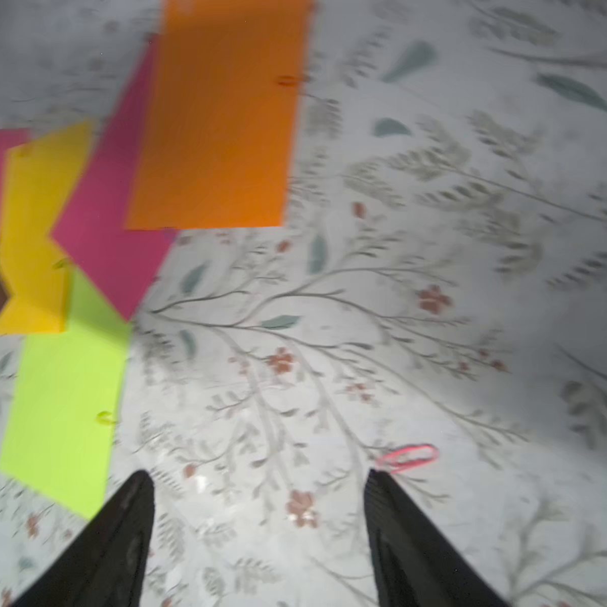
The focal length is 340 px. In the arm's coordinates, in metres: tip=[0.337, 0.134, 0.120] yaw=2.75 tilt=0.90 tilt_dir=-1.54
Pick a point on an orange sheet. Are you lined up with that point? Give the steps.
Orange sheet: at (212, 173)
Where the gripper would land, going straight down: (351, 462)
Gap right in the image ≈ -0.090 m
Gap up in the image ≈ 0.188 m
Image right, in the arm's axes = (cos(yaw), sin(yaw)) = (cos(2.75), sin(2.75)) = (-0.924, 0.382)
Image up, in the arm's axes = (-sin(yaw), cos(yaw)) = (-0.382, -0.924)
Move = gap right × image right + gap up × image up = -0.090 × (-0.924, 0.382) + 0.188 × (-0.382, -0.924) = (0.011, -0.208) m
Target = tip + move = (0.337, 0.134) + (0.011, -0.208) = (0.348, -0.074) m
Distance to move = √(0.011² + (-0.208)²) = 0.208 m
Lined up (within 0.02 m)? 0.208 ≥ 0.02, so no
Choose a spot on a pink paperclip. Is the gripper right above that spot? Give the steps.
Pink paperclip: at (414, 456)
Where the gripper would land, going straight down: (351, 462)
Gap right in the image ≈ 0.031 m
Gap up in the image ≈ 0.004 m
Image right, in the arm's axes = (cos(yaw), sin(yaw)) = (cos(2.75), sin(2.75)) = (-0.924, 0.382)
Image up, in the arm's axes = (-sin(yaw), cos(yaw)) = (-0.382, -0.924)
Move = gap right × image right + gap up × image up = 0.031 × (-0.924, 0.382) + 0.004 × (-0.382, -0.924) = (-0.030, 0.008) m
Target = tip + move = (0.337, 0.134) + (-0.030, 0.008) = (0.307, 0.142) m
Distance to move = √((-0.030)² + 0.008²) = 0.031 m
Lined up (within 0.02 m)? 0.031 ≥ 0.02, so no
